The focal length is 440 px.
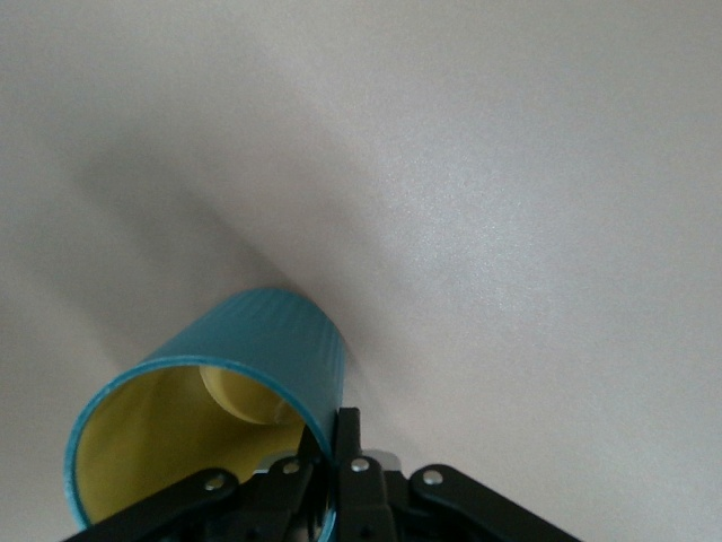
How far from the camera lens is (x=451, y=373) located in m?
0.219

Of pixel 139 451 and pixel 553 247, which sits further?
pixel 553 247

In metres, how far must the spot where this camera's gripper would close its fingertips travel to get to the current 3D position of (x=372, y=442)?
0.069

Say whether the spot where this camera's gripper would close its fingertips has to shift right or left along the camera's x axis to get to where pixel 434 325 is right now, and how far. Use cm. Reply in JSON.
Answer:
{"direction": "right", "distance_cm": 4.6}

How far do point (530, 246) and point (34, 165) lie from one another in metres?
0.234

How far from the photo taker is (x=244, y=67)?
0.630ft

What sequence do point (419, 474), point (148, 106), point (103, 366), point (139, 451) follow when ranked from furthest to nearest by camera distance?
point (103, 366) → point (148, 106) → point (139, 451) → point (419, 474)

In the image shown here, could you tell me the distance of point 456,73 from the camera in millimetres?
194

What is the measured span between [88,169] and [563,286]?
230mm

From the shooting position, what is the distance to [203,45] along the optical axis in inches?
7.49

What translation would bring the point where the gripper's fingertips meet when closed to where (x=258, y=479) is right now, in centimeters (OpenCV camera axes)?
(-1.8, -0.3, -4.5)

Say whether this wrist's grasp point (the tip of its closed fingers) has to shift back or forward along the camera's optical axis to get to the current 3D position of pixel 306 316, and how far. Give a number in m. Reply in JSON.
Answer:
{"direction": "forward", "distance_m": 0.025}

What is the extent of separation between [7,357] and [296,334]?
161mm

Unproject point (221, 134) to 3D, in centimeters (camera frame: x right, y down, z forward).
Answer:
(-6.4, -6.2, 19.7)

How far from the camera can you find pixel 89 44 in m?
0.189

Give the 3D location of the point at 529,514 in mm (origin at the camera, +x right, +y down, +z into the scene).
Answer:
(37, 54, 96)

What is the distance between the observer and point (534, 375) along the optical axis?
22.0cm

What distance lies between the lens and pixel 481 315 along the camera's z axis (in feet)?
0.702

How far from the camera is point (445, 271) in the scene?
0.210 m

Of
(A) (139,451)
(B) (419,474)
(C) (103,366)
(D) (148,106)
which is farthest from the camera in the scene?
(C) (103,366)

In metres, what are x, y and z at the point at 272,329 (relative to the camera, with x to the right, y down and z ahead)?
(-0.033, 0.020, 0.157)

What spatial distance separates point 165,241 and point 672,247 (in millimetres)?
243

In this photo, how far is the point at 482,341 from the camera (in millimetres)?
216

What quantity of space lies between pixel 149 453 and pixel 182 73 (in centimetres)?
15.9

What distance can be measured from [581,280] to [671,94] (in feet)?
0.305

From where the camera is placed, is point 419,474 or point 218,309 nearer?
point 419,474

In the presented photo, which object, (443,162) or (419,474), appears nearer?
(419,474)
